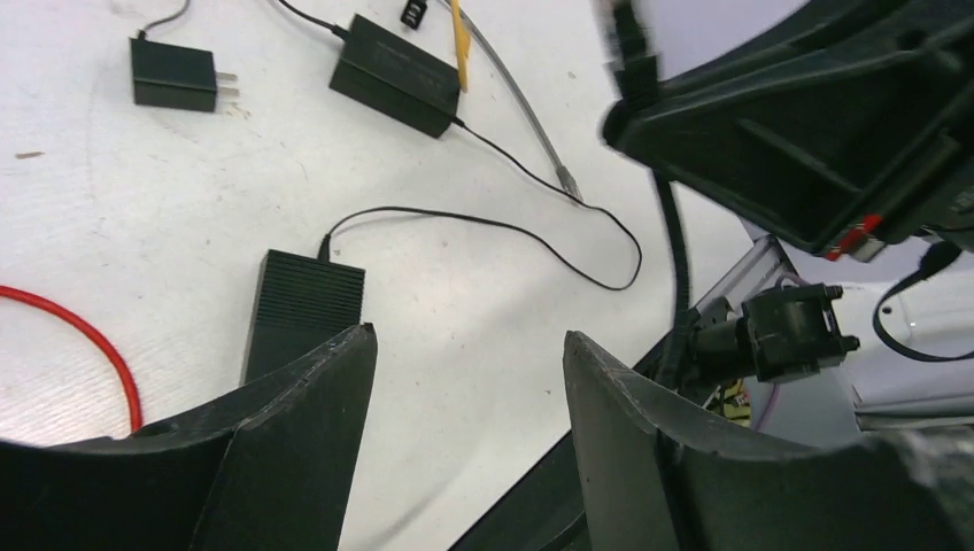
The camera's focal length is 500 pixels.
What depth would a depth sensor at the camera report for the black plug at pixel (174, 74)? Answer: 12.7 inches
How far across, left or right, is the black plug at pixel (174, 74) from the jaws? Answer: left: 7.9 inches
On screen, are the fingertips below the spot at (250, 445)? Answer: no
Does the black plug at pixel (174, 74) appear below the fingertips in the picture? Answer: no
